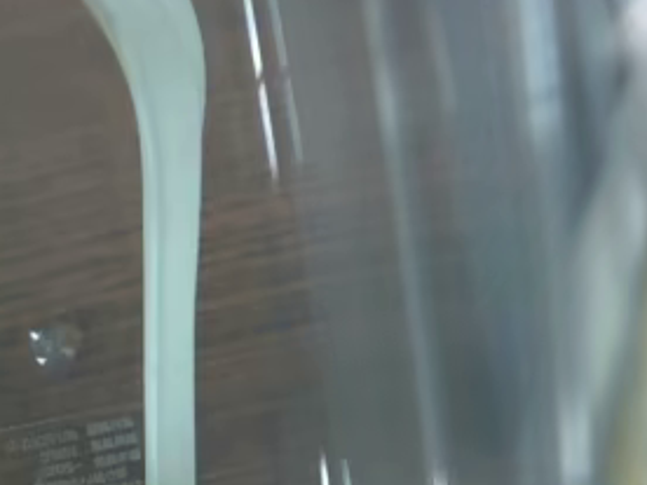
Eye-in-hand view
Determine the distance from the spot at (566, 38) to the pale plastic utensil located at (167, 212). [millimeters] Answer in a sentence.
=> A straight line from the spot at (566, 38) to the pale plastic utensil located at (167, 212) would be 95 millimetres long.
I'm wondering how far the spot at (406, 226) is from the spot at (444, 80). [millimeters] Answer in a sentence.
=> The Euclidean distance from the spot at (444, 80) to the spot at (406, 226) measures 33 millimetres.
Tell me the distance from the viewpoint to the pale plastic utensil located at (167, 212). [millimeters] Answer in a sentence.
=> From the viewpoint of this photo, the pale plastic utensil located at (167, 212) is 165 millimetres away.
